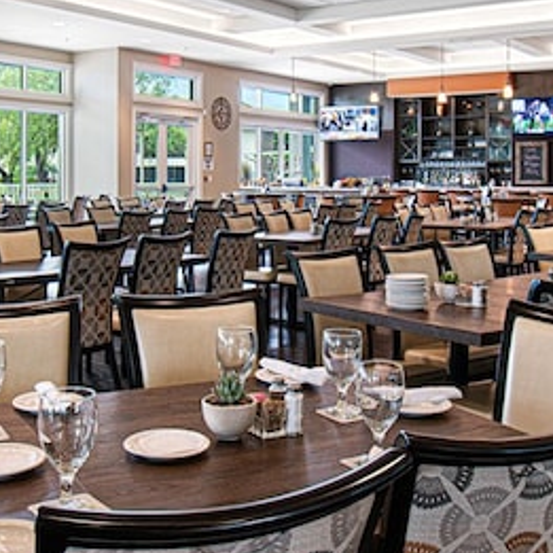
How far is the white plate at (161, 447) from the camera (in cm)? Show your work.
Opposite edges: (122, 445), (211, 445)
True span ≈ 18.0 cm
Apparent span = 211 − 122 = 89 px
Focal length ≈ 860 px
Depth = focal length × true span ÷ apparent span = 860 × 18.0 ÷ 89 = 173.9 cm
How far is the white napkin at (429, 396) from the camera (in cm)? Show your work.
Opposite edges: (403, 397), (462, 392)
True span ≈ 14.3 cm
Apparent span = √((462 − 403)² + (397 − 392)²) = 59 px
Depth = focal length × true span ÷ apparent span = 860 × 14.3 ÷ 59 = 208.4 cm
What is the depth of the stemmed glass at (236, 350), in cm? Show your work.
Opposite edges: (243, 324), (243, 382)
True span ≈ 12.5 cm
Apparent span = 382 − 324 = 58 px
Depth = focal length × true span ÷ apparent span = 860 × 12.5 ÷ 58 = 185.3 cm
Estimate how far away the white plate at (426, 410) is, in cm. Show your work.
Opposite edges: (401, 411), (452, 406)
True span ≈ 12.0 cm
Apparent span = √((452 − 401)² + (411 − 406)²) = 51 px
Depth = focal length × true span ÷ apparent span = 860 × 12.0 ÷ 51 = 202.4 cm
